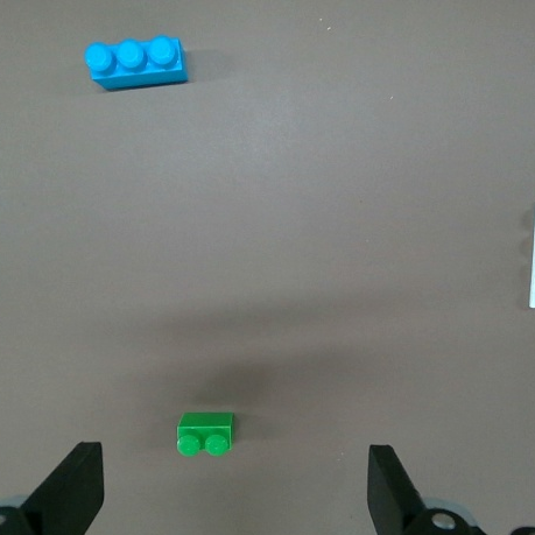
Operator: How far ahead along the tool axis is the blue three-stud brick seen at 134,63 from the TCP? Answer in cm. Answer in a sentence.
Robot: The gripper's remaining advance to be level with the blue three-stud brick seen at 134,63 is 31.0 cm.
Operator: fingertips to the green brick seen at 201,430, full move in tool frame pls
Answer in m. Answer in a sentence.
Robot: The hand-frame displacement from the fingertips to the green brick seen at 201,430 is 0.066 m left, 0.140 m down and 0.353 m forward.
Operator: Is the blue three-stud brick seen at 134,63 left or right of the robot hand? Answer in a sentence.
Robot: With respect to the fingers, the blue three-stud brick seen at 134,63 is located on the left.
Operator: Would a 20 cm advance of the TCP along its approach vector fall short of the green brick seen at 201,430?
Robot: Yes
